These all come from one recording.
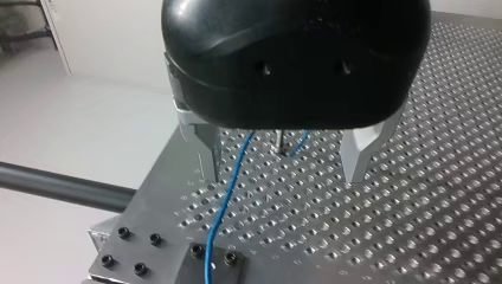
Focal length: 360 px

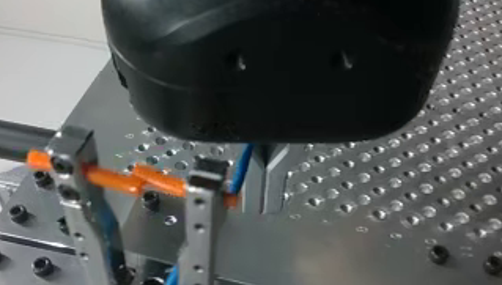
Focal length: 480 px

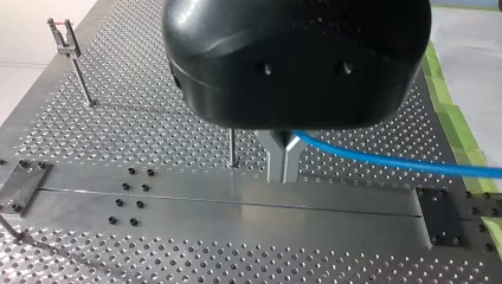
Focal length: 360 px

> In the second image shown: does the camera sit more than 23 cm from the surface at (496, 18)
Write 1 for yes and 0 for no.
1
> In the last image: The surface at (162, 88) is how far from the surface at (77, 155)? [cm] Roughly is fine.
21 cm
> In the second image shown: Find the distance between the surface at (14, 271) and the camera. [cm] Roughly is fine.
25 cm
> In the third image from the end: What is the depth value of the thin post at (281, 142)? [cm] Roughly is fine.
42 cm
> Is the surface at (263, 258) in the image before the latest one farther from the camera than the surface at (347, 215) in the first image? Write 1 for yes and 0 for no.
0
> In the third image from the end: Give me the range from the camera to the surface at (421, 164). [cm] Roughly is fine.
42 cm
